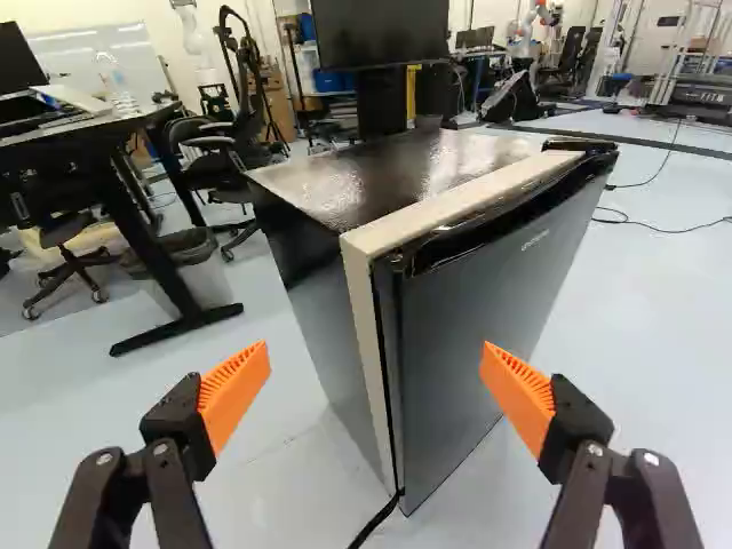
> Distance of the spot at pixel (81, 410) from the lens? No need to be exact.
I'd say 1.0 meters.
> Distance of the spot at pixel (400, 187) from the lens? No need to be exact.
I'd say 0.4 meters.
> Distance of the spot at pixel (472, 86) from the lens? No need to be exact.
I'd say 5.5 meters.
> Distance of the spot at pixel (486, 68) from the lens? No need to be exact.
I'd say 5.5 meters.
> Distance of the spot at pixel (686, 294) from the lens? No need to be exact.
I'd say 1.3 meters.
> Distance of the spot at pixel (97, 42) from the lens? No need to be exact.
I'd say 2.9 meters.
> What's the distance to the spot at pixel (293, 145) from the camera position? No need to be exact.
The depth is 4.3 meters.
